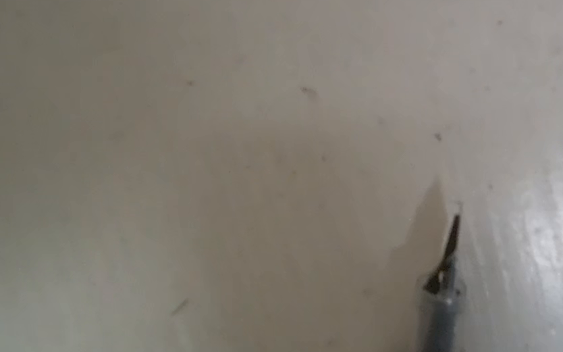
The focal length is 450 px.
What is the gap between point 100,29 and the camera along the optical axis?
0.092 meters

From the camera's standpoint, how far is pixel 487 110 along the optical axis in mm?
76

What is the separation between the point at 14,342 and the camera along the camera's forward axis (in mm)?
115

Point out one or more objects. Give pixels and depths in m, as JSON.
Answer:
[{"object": "blue pen", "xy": [434, 324], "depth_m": 0.092}]

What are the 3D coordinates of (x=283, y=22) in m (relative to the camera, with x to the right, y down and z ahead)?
(0.001, -0.025, 0.082)

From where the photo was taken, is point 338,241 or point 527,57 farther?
point 338,241

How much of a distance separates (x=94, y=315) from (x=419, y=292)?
0.066 metres

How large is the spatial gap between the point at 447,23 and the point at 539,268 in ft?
0.161

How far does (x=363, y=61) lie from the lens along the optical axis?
8.0 centimetres

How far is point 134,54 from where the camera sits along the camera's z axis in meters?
0.092

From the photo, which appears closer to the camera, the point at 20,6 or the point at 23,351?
the point at 20,6

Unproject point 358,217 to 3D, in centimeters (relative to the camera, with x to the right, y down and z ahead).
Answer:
(1.5, 0.8, 9.0)

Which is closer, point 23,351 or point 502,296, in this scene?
point 502,296

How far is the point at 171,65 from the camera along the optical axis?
0.090m

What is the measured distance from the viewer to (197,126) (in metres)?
0.092

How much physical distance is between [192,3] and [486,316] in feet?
0.260

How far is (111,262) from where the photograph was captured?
10.5 cm
